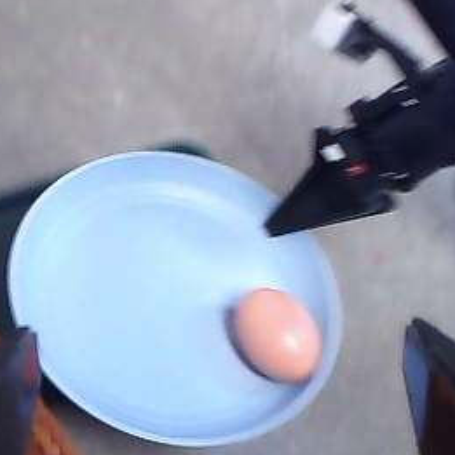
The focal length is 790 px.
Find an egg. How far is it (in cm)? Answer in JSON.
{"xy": [278, 337], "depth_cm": 50.8}
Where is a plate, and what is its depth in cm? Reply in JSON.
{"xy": [135, 257], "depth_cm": 55.7}
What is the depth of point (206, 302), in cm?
54.9
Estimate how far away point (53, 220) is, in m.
0.539
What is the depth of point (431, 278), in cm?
67.2
